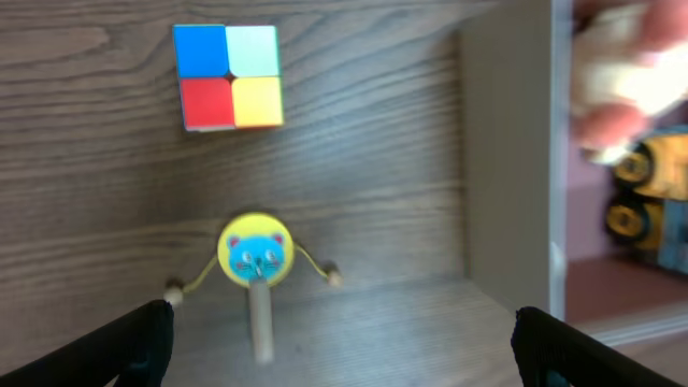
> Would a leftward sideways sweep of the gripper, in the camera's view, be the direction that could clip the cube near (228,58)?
yes
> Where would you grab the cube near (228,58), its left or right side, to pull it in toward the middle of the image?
right
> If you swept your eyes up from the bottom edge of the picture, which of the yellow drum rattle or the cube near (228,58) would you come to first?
the yellow drum rattle
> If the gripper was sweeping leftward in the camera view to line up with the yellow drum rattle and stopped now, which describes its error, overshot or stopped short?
stopped short
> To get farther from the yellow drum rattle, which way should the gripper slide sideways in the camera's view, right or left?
right
